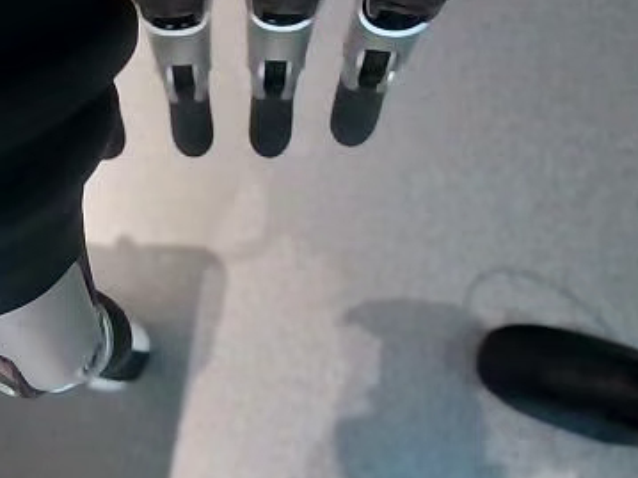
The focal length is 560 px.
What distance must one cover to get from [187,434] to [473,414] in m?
0.24

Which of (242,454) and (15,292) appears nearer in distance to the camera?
(15,292)

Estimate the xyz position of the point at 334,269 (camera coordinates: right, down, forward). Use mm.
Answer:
(13, 26, 491)

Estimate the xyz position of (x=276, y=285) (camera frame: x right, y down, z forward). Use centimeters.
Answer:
(-3.8, 4.2, 50.5)

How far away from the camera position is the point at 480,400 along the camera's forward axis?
1.448 feet

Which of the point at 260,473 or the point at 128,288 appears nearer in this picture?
the point at 260,473

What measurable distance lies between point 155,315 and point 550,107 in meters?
0.38

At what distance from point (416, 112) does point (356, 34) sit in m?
0.37

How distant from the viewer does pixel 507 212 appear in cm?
46.7

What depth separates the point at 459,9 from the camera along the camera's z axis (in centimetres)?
51.5

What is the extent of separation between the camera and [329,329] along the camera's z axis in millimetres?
480

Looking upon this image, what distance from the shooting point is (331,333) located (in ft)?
1.57

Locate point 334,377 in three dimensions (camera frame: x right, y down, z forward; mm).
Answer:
(13, 115, 469)

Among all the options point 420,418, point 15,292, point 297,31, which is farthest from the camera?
point 420,418

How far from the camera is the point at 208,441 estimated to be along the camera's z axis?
0.49 metres

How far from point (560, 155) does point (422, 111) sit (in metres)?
0.11

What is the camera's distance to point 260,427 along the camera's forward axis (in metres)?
0.47

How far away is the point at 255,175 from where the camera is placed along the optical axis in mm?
541

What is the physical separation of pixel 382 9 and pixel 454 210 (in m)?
0.36

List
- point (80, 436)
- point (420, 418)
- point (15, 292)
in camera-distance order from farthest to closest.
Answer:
1. point (80, 436)
2. point (420, 418)
3. point (15, 292)

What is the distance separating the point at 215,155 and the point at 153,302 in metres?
0.16

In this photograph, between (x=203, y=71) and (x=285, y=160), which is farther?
(x=285, y=160)

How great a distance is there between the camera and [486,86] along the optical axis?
1.619ft
